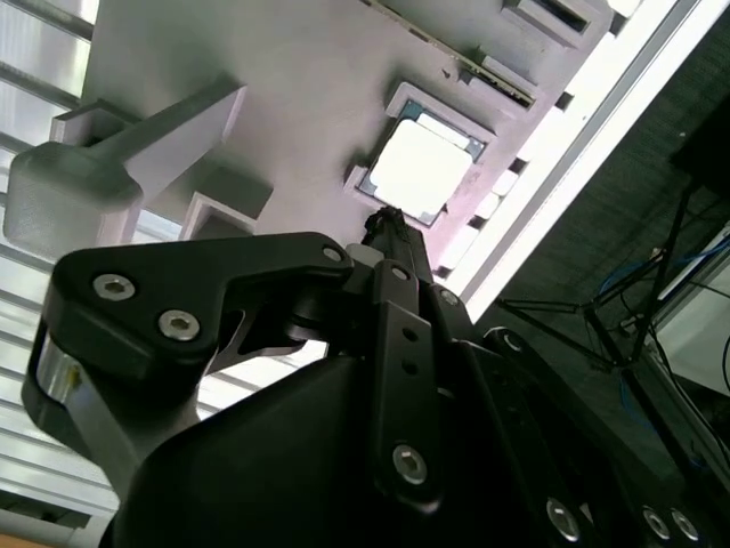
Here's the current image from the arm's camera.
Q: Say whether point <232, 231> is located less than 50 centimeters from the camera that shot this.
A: yes
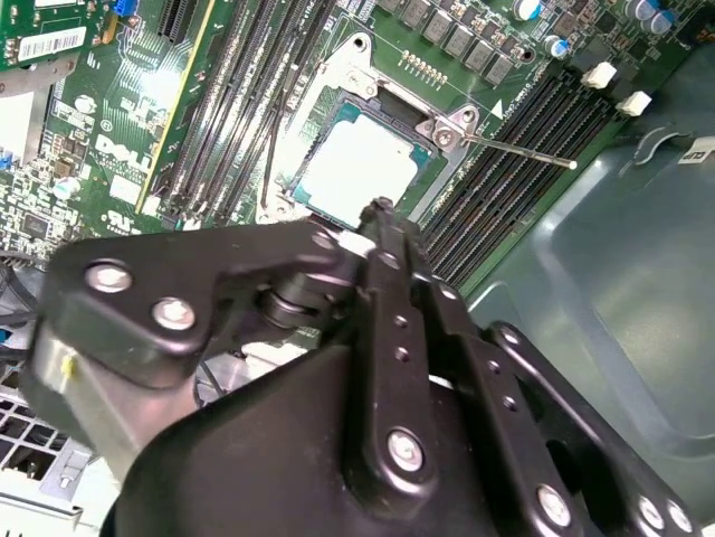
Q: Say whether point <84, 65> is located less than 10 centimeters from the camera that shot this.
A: no
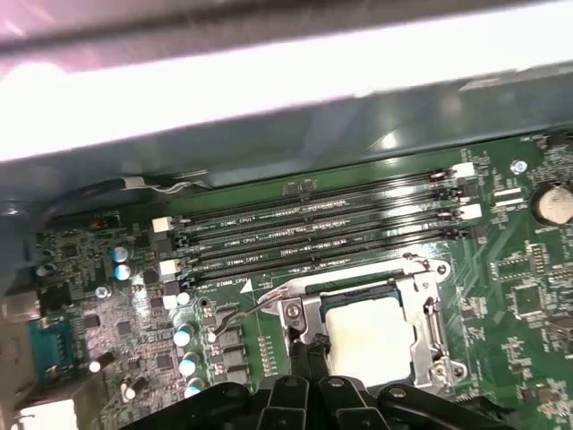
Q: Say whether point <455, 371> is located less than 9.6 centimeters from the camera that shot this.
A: no
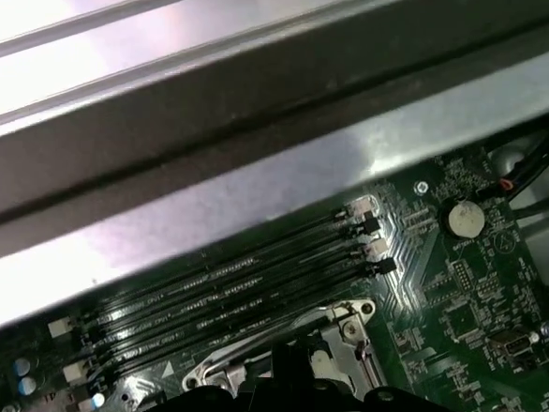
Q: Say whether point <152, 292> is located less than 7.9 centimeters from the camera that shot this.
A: no
